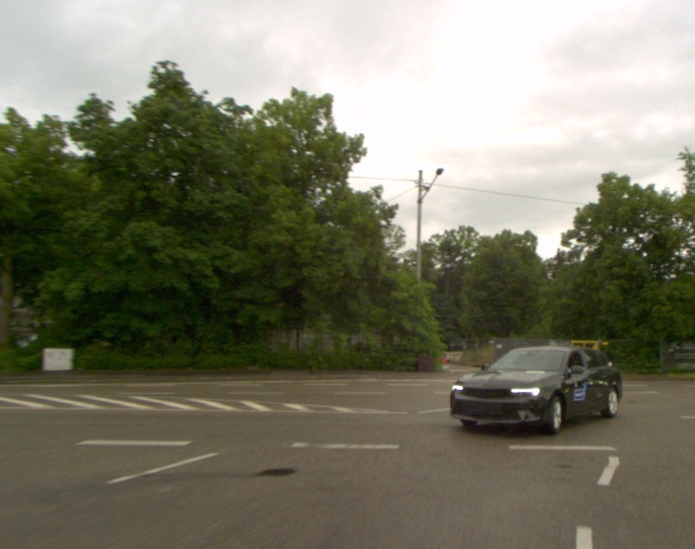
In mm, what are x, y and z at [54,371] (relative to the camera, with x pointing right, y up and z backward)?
(-13412, -4692, -27586)

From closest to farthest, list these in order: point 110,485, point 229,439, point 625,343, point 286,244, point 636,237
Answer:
1. point 110,485
2. point 229,439
3. point 286,244
4. point 625,343
5. point 636,237

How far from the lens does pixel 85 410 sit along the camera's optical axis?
12599 mm

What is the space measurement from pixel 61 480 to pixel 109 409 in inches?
257

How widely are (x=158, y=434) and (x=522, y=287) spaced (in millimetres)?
49630

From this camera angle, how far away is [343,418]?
1108cm

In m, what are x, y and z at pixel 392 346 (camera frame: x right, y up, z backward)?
(2.51, -3.82, -28.66)

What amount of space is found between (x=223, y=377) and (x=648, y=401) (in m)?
16.9

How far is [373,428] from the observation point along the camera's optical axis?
32.2 feet

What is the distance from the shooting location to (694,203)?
89.5 ft

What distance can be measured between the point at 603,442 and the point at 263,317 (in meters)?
21.0

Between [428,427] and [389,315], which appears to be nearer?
[428,427]

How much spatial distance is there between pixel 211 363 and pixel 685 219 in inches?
1173

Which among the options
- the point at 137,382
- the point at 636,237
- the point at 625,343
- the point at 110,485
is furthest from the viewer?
the point at 636,237

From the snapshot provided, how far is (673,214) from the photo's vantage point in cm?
2990

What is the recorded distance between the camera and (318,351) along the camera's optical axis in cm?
2820

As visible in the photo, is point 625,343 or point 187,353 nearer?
point 187,353

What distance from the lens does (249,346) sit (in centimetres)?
2840

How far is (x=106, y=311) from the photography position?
1252 inches

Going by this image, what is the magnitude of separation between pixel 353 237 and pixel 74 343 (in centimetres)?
1558

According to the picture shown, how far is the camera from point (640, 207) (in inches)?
1197

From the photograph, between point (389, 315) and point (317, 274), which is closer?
point (317, 274)

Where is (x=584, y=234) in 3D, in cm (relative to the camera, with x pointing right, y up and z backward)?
(1545, 262, -3442)
